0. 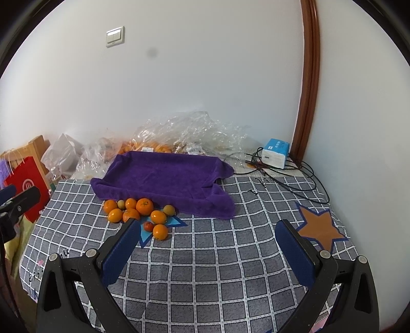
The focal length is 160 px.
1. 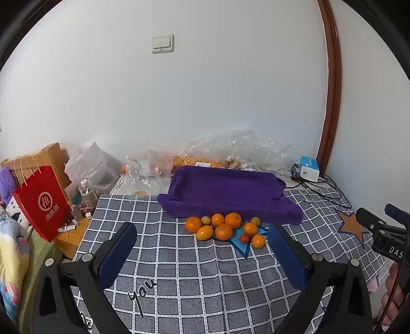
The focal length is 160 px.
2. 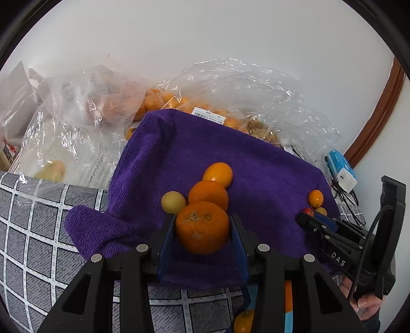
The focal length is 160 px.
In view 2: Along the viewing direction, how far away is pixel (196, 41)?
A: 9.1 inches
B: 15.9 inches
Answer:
A
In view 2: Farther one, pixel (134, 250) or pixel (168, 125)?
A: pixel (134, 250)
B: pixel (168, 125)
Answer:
B
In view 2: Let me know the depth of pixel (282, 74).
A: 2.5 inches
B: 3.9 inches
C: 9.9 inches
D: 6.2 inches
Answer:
C
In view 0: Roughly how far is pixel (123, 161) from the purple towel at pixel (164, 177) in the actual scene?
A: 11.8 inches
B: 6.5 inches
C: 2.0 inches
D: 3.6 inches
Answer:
B
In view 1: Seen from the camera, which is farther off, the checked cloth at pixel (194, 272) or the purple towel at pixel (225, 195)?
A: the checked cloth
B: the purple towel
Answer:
B
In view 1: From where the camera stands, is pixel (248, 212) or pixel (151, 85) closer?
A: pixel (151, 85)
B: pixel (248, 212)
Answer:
B
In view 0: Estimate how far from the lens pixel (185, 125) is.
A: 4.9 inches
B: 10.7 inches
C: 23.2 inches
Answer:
C
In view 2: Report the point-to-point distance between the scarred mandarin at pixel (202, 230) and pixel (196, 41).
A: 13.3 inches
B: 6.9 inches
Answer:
A
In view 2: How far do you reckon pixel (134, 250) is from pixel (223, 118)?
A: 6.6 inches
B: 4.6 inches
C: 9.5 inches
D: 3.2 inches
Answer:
C
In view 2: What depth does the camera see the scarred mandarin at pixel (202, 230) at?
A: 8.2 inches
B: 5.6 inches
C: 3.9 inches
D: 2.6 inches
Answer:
C
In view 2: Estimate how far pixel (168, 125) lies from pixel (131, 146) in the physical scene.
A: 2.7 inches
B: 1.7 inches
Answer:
A
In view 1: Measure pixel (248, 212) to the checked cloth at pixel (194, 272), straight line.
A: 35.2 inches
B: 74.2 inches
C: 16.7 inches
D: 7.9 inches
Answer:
D
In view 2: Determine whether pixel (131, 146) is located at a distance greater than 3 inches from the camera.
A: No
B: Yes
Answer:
B
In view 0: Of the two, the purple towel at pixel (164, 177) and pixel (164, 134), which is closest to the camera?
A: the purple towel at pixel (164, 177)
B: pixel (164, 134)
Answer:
A
